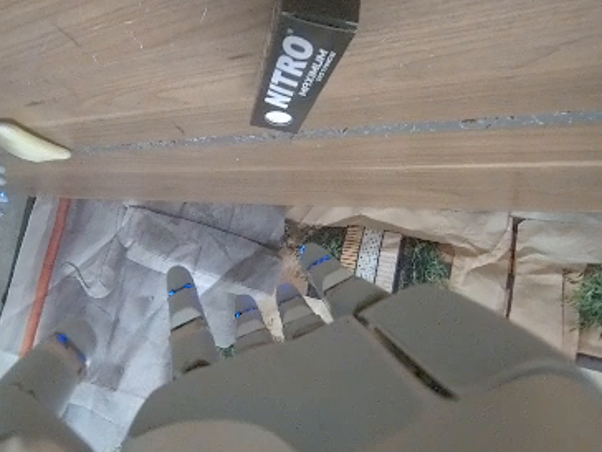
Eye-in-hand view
In the depth comparison of the spot at pixel (278, 260) and the spot at pixel (521, 277), the closer one is the spot at pixel (521, 277).
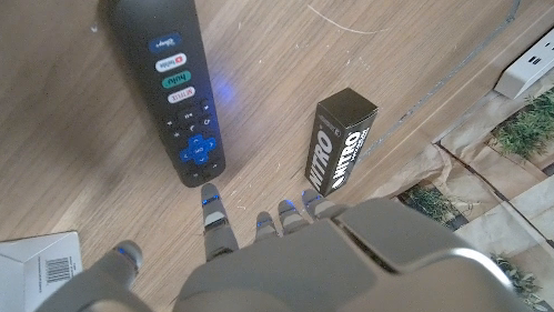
In the depth comparison of the dark TV remote located at (171, 77) and the spot at pixel (323, 81), the closer one is the dark TV remote located at (171, 77).
